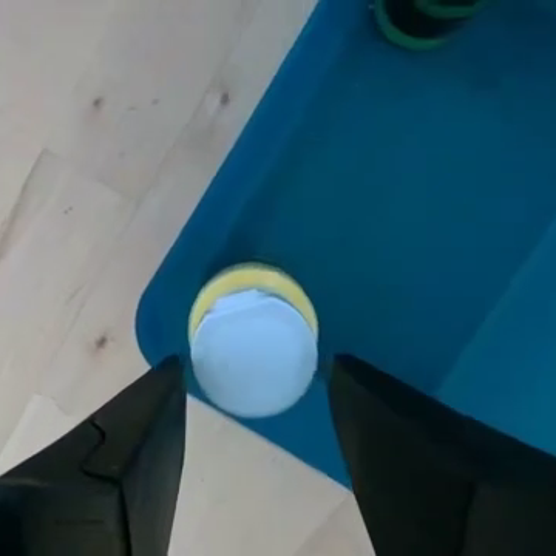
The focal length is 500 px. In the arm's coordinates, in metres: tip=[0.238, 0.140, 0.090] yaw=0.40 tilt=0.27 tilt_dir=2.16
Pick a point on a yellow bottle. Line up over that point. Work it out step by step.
Yellow bottle: pixel (252, 346)
Where the gripper would land: (254, 370)
Error right in the picture ≈ 0.000 m
Error up in the picture ≈ 0.008 m
Picture right, in the arm's axes = (cos(yaw), sin(yaw)) = (cos(0.40), sin(0.40)) = (0.921, 0.389)
Picture up, in the arm's axes = (-sin(yaw), cos(yaw)) = (-0.389, 0.921)
Move = error right × picture right + error up × picture up = 0.000 × (0.921, 0.389) + 0.008 × (-0.389, 0.921) = (-0.003, 0.007) m
Target = tip + move = (0.238, 0.140) + (-0.003, 0.007) = (0.235, 0.147) m
Distance to move = √((-0.003)² + 0.007²) = 0.008 m
Lined up already (within 0.02 m)? 0.008 < 0.02, so yes
